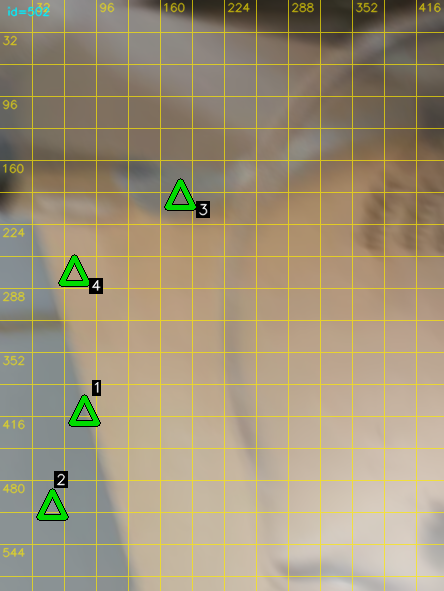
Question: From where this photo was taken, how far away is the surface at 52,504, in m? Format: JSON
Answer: {"result_m": 1.002}

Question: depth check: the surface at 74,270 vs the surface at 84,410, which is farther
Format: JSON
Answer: {"result": "surface at 84,410"}

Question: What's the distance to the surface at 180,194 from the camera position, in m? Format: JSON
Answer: {"result_m": 0.462}

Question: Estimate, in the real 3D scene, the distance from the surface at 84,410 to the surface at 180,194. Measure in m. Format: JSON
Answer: {"result_m": 0.651}

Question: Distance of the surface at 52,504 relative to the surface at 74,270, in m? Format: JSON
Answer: {"result_m": 0.479}

